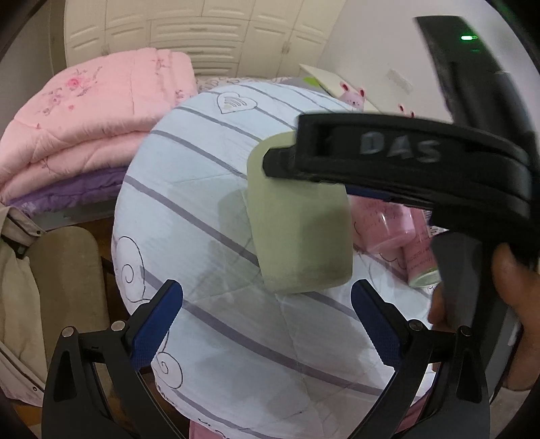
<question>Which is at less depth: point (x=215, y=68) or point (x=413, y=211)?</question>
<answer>point (x=413, y=211)</answer>
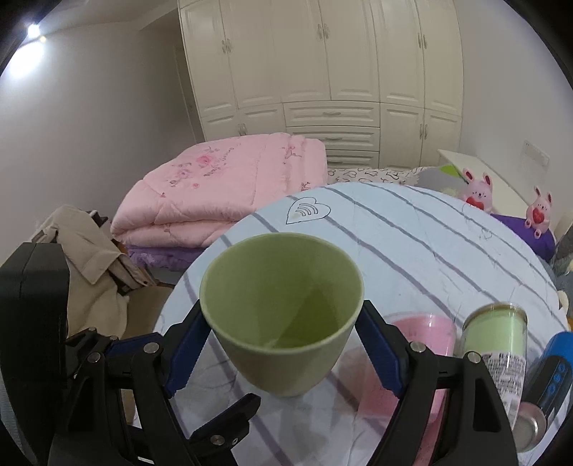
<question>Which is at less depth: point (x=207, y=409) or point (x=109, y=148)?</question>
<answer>point (x=207, y=409)</answer>
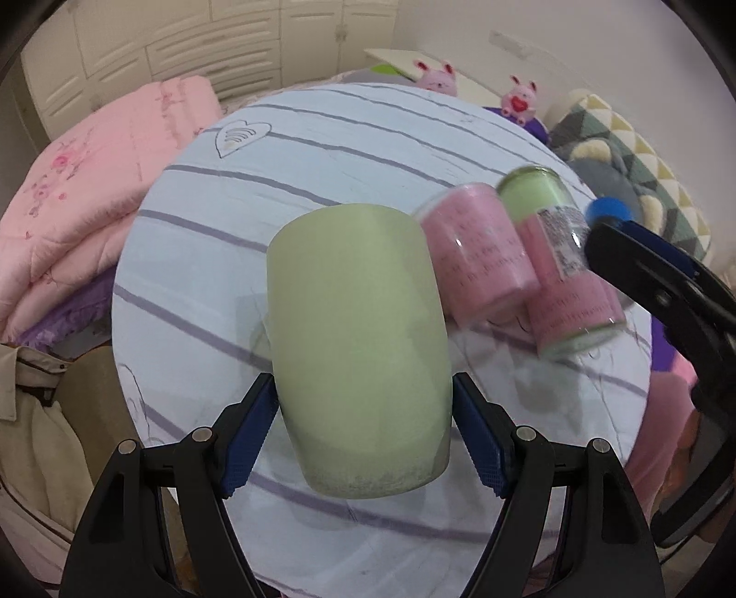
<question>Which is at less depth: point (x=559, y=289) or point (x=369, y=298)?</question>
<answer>point (x=369, y=298)</answer>
